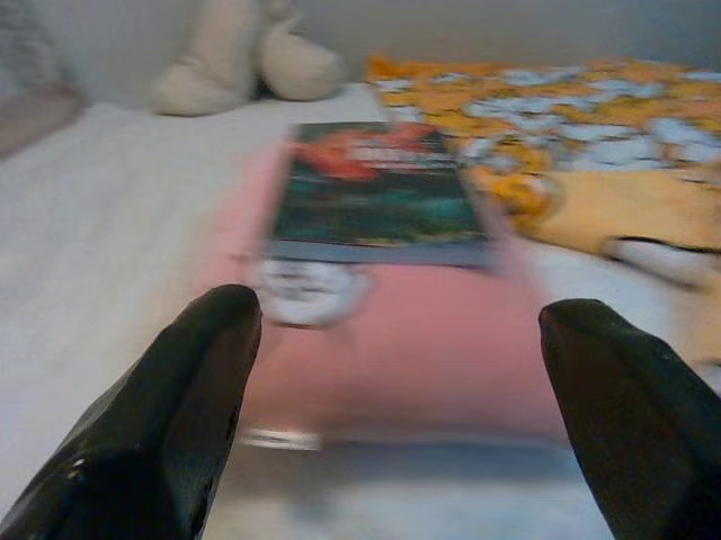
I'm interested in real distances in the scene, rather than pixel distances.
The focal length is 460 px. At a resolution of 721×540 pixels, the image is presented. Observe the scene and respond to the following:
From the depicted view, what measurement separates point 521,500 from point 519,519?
0.036 feet

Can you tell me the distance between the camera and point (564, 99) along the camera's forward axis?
95.3 cm

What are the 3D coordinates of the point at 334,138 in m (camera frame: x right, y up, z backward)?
(-0.026, 0.119, -0.408)

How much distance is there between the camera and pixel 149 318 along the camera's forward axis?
1.460ft

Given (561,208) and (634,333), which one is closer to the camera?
(634,333)

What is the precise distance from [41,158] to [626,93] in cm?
119.6

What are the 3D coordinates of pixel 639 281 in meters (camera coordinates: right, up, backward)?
(0.256, -0.007, -0.427)

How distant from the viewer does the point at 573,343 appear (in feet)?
0.29

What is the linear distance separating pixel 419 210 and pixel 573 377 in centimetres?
23.9

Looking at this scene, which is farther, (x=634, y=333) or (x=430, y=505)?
(x=430, y=505)

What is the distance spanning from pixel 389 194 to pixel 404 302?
103mm

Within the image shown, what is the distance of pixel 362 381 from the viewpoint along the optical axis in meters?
0.24

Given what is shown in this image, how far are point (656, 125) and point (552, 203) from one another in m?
0.44

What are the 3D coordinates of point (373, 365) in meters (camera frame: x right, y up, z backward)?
(0.005, -0.049, -0.245)

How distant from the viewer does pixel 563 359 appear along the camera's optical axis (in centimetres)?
9.4

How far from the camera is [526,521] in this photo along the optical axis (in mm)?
281

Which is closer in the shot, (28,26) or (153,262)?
(153,262)

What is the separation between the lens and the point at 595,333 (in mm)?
83

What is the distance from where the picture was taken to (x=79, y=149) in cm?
93.6

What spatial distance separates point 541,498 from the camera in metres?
0.29

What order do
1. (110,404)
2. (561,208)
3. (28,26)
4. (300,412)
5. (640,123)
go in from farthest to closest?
(28,26) → (640,123) → (561,208) → (300,412) → (110,404)

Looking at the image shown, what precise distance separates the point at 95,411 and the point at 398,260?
0.23 metres

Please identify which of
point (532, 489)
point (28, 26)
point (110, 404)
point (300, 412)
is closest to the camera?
point (110, 404)
